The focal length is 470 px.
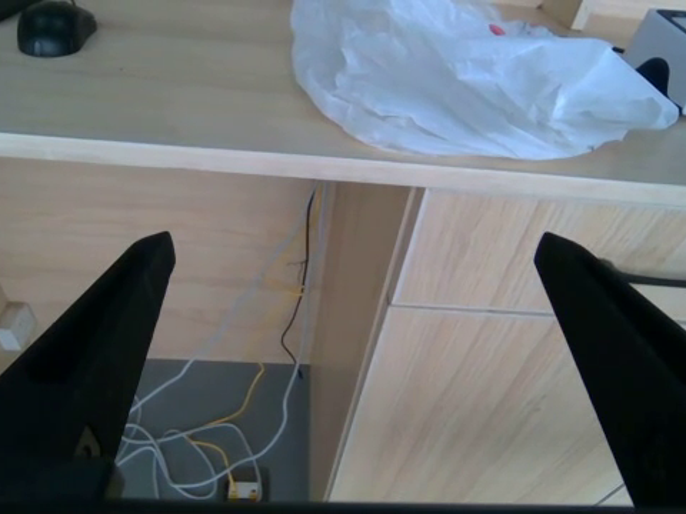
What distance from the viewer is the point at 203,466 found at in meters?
1.04

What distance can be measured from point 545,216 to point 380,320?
166mm

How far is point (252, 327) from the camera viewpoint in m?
1.13

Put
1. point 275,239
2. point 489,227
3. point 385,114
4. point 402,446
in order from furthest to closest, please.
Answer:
point 275,239
point 402,446
point 489,227
point 385,114

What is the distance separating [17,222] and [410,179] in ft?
2.83

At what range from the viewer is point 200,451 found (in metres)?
1.06

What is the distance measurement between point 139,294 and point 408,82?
255 millimetres

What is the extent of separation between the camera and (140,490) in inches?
39.48

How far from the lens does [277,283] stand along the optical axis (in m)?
1.02

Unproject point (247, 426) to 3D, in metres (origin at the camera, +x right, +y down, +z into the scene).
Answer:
(-0.229, 0.405, 1.105)

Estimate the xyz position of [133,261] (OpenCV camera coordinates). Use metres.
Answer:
(-0.049, 0.001, 0.106)

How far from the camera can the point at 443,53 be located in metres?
0.28

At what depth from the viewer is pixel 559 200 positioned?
34.4 cm

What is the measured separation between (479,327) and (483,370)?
2.93 inches

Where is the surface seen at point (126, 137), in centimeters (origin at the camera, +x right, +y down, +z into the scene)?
(-14.4, -7.9, 30.4)

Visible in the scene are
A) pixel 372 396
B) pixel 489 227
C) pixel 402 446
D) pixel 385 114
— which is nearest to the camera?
pixel 385 114

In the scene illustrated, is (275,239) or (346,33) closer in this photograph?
(346,33)

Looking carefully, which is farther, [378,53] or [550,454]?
[550,454]

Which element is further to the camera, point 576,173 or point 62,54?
point 62,54

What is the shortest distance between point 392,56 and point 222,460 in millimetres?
1003

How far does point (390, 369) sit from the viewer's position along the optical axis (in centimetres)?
48.0

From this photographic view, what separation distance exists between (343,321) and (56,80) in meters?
0.43

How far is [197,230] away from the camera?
0.91 meters
